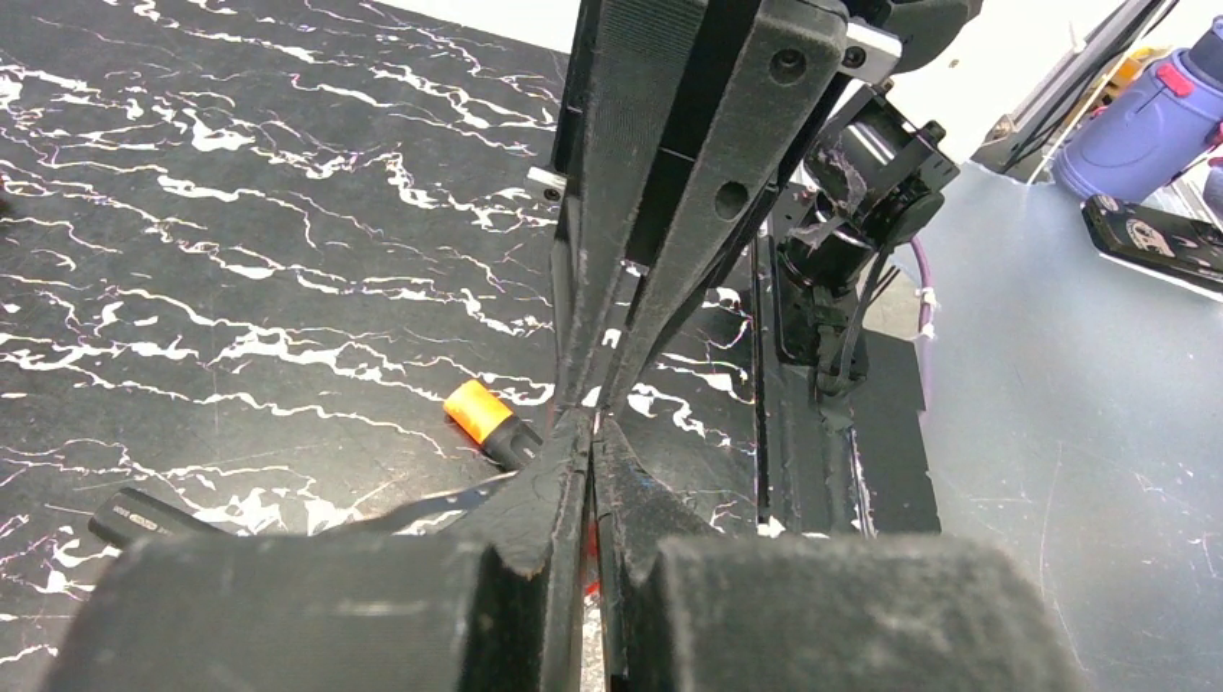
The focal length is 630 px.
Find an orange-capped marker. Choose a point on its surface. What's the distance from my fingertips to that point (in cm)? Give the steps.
Where the fingertips would meet: pixel (590, 426), depth ≈ 14.9 cm
Orange-capped marker: pixel (482, 414), depth ≈ 35.5 cm
Forward = object depth − fingertip depth = 35.5 − 14.9 = 20.6 cm
Right of the fingertips ≈ -6.4 cm
Down from the fingertips ≈ 1.8 cm
Distance = √(forward² + right² + down²) = √(20.6² + (-6.4)² + 1.8²) = 21.6 cm
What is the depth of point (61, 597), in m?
0.28
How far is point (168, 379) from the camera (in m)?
0.34
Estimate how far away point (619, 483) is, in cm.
9.8
